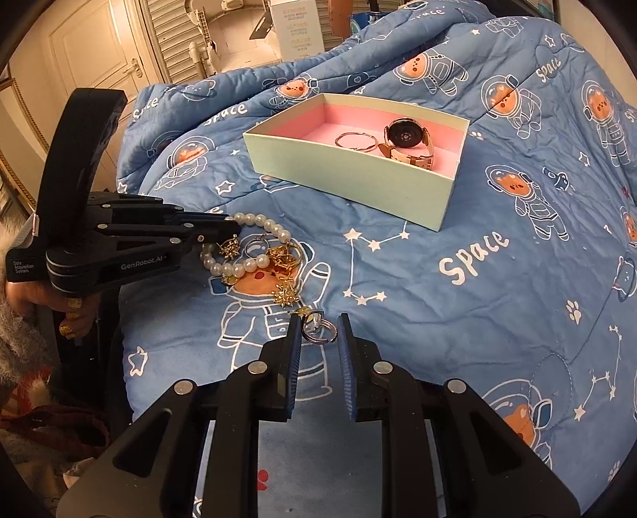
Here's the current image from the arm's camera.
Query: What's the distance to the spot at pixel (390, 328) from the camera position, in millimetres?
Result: 133
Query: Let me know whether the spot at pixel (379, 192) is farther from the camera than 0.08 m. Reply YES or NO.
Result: YES.
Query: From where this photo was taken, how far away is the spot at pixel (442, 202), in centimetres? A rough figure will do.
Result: 15
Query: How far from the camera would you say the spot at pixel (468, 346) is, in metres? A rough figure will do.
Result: 0.12
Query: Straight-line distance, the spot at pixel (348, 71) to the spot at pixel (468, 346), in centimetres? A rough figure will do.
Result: 40
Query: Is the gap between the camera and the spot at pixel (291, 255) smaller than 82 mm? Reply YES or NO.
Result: NO.
